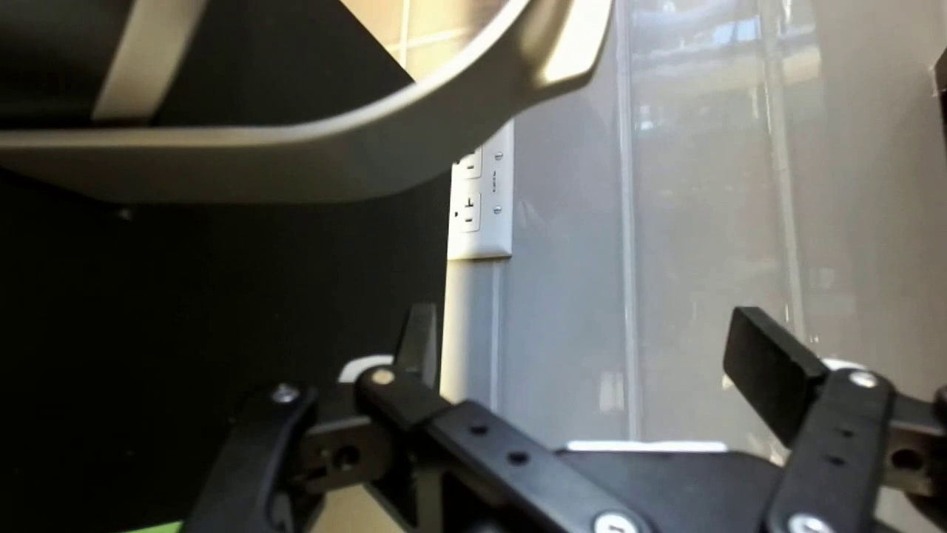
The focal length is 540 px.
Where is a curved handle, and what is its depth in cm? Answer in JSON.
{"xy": [363, 154], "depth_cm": 10.9}
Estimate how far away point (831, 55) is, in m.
0.373
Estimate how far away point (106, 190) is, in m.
0.129
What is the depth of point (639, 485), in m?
0.088
